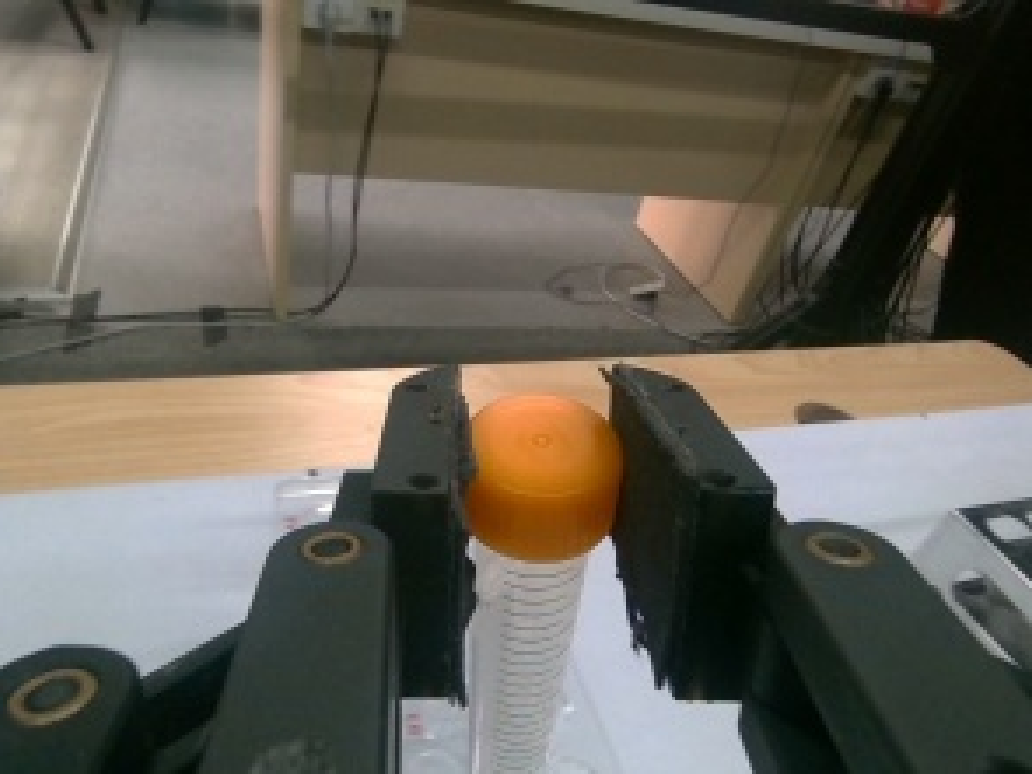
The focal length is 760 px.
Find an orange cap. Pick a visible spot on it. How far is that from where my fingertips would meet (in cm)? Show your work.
Where the fingertips would meet: pixel (524, 433), depth ≈ 11.2 cm
Orange cap: pixel (543, 492), depth ≈ 8.6 cm
Ahead = object depth − fingertip depth = 8.6 − 11.2 = -2.6 cm
Right of the fingertips ≈ 0.0 cm
Down from the fingertips ≈ 0.6 cm
Distance = √(ahead² + right² + down²) = √((-2.6)² + 0.0² + 0.6²) = 2.7 cm
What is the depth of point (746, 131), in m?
1.583
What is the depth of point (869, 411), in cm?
52.4
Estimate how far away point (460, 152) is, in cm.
148.1
